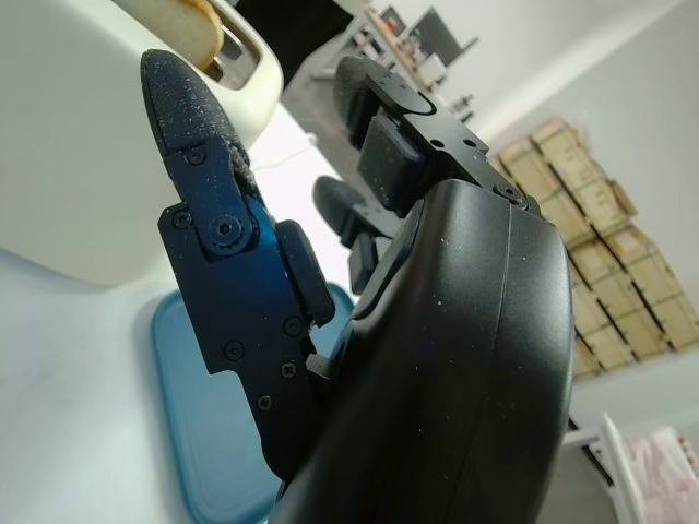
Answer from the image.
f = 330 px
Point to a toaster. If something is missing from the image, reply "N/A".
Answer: [76, 143]
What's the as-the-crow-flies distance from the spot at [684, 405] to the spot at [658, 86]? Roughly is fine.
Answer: 2.3 m.
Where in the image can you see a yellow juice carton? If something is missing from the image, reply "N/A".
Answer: N/A
